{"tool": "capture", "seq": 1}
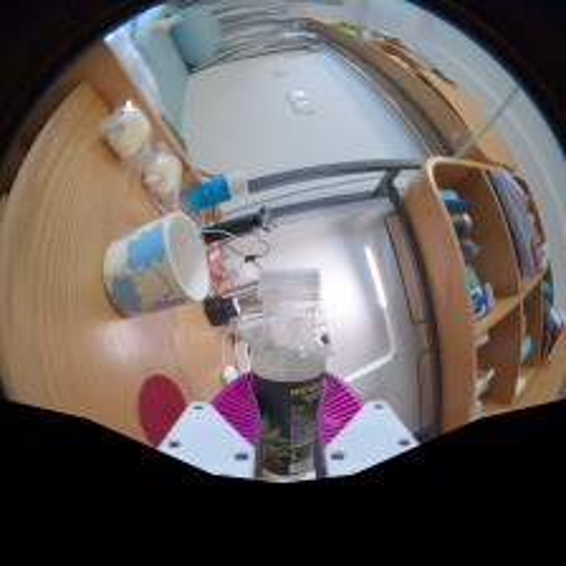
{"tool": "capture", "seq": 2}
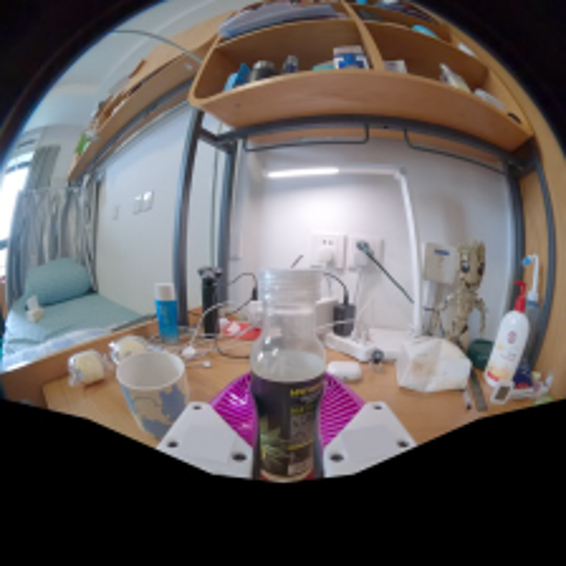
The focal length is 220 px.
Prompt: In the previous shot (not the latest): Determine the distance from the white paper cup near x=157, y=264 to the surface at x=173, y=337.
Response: 149 millimeters

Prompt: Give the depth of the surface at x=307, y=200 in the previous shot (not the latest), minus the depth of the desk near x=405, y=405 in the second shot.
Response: 349 millimeters

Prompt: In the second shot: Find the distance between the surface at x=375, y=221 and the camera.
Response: 492 millimeters

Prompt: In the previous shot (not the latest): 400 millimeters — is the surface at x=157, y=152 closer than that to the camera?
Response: yes

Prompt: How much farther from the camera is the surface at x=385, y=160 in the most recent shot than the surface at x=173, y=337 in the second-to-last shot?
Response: 205 millimeters

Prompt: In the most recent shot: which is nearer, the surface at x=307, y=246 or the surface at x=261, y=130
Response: the surface at x=261, y=130

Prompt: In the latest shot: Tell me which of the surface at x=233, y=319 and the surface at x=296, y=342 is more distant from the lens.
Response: the surface at x=233, y=319

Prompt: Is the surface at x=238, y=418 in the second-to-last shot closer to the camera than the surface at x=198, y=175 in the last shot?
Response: yes

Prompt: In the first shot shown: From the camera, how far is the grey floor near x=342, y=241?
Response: 630 millimeters

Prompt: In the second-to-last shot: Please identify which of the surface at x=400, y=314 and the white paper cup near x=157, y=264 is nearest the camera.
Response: the white paper cup near x=157, y=264

